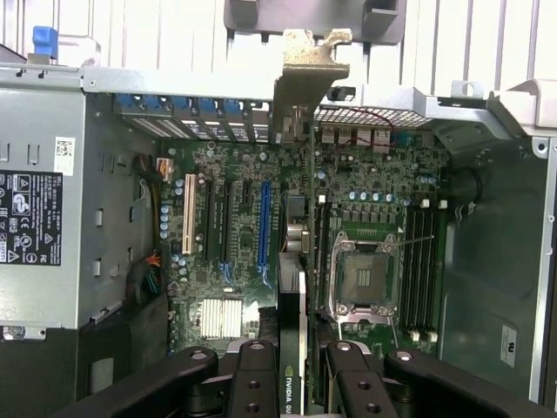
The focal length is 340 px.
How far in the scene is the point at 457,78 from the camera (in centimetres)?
40.2

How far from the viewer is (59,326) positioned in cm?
23.4

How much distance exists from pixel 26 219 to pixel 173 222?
0.513 ft

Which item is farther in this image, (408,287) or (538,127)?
(408,287)

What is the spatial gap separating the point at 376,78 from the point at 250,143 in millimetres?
168

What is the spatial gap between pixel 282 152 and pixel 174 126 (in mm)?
121

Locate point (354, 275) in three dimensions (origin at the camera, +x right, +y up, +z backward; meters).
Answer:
(0.086, -0.070, -0.384)

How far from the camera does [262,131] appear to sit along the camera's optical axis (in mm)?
314

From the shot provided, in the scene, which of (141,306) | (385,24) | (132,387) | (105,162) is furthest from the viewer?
(385,24)

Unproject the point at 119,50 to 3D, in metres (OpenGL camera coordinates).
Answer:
(-0.182, 0.187, -0.390)

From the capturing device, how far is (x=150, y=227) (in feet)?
1.21

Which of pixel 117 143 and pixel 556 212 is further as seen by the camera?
pixel 117 143

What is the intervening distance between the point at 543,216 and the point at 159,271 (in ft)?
1.10

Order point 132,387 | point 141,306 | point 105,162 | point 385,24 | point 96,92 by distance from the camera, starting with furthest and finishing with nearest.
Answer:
point 385,24 > point 141,306 > point 105,162 > point 96,92 > point 132,387

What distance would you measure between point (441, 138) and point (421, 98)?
4.12 inches

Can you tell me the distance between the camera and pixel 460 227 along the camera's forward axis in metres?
0.36

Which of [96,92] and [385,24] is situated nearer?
[96,92]

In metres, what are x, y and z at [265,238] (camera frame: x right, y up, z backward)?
(-0.014, -0.028, -0.379)

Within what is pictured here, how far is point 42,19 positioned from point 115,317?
353mm

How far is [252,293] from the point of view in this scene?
38.2 centimetres

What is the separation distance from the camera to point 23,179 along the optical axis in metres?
0.23

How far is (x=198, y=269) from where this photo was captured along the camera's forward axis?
1.247 feet

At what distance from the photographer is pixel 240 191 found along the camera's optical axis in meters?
0.38
